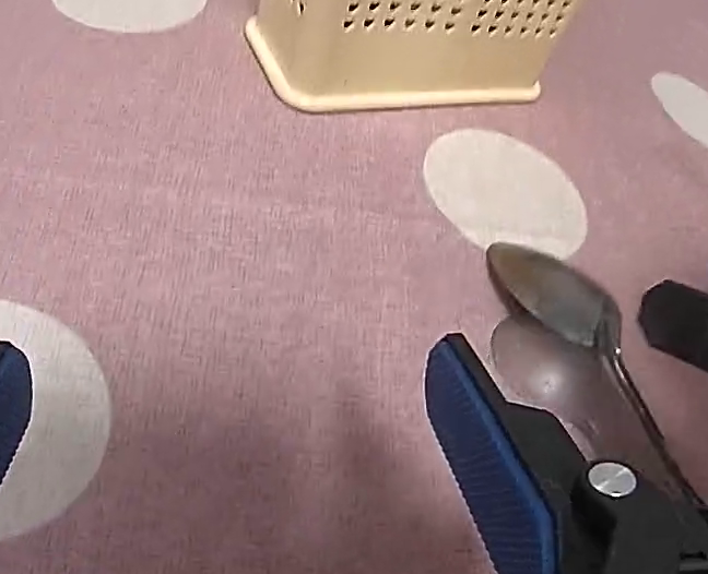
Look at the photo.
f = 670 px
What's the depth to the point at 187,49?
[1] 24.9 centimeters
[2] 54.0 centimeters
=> [1] 24.9 centimeters
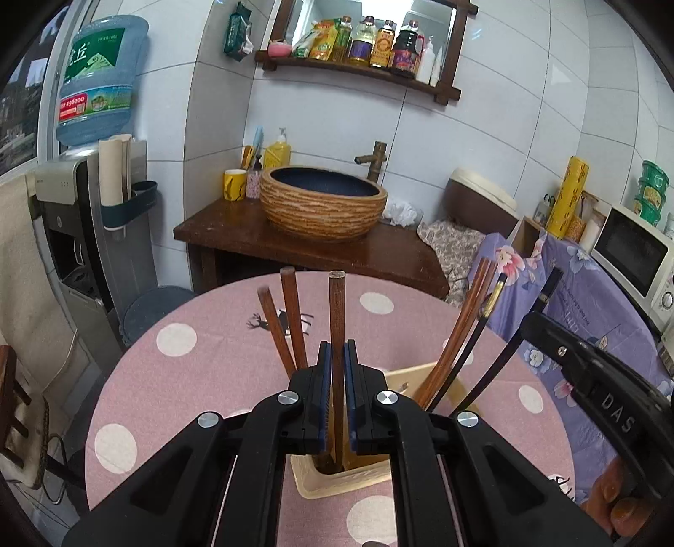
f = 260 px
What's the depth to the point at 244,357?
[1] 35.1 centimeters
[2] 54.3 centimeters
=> [1] 35.1 centimeters
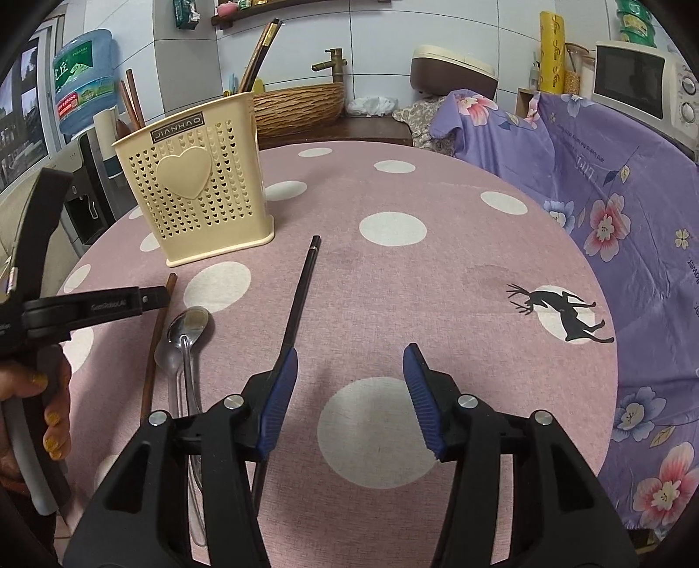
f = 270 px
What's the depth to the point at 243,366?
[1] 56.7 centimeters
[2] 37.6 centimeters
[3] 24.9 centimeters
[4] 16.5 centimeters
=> [4] 16.5 centimeters
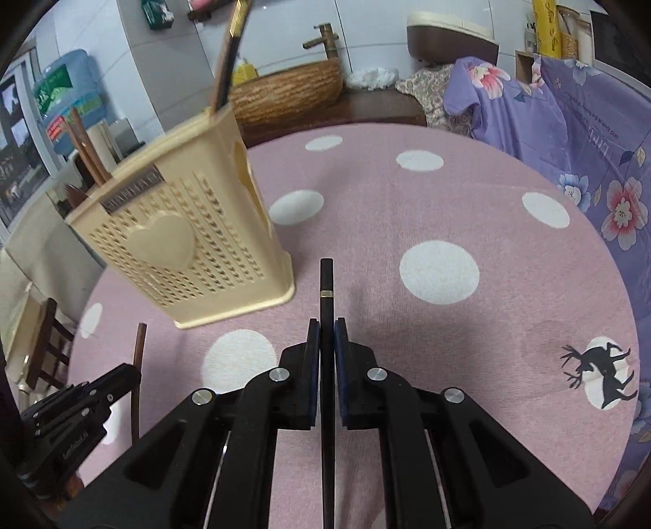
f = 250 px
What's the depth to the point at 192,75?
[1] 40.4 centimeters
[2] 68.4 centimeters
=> [2] 68.4 centimeters
